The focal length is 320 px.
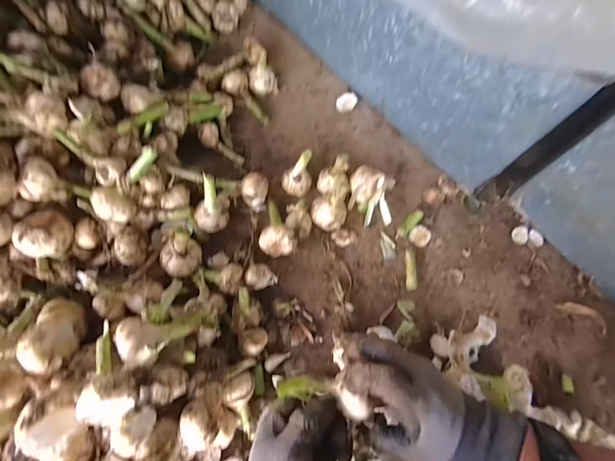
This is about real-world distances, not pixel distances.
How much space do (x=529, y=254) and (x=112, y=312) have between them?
27.98 inches

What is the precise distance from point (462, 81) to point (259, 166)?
0.36 meters

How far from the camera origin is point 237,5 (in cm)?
71.5

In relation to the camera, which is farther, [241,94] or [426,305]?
[241,94]

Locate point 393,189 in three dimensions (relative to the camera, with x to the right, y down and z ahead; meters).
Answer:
(0.170, -0.080, 0.635)

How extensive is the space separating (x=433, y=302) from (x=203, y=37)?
2.314ft

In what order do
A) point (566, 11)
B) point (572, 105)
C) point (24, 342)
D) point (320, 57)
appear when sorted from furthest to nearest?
point (320, 57), point (572, 105), point (24, 342), point (566, 11)

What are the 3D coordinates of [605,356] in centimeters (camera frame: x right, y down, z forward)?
(50.7, 21.4, 54.9)

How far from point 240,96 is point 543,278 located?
0.67m

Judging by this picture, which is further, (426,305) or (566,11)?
(426,305)

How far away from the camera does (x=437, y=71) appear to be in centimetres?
51.9

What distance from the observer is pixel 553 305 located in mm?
575

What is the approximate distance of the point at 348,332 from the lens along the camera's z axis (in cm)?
52.1

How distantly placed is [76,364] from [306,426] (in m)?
0.32

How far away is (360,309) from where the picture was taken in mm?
539

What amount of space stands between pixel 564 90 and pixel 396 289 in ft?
1.17

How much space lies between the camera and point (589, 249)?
57.0cm

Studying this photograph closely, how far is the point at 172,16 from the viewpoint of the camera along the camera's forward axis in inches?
24.53

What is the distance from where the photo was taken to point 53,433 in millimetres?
316

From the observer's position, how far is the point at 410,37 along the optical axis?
517 mm

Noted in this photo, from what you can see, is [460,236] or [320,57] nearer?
[460,236]

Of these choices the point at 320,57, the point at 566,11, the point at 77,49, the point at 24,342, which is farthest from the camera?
the point at 320,57

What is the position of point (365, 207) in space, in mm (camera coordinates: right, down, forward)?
(107, -42, 593)
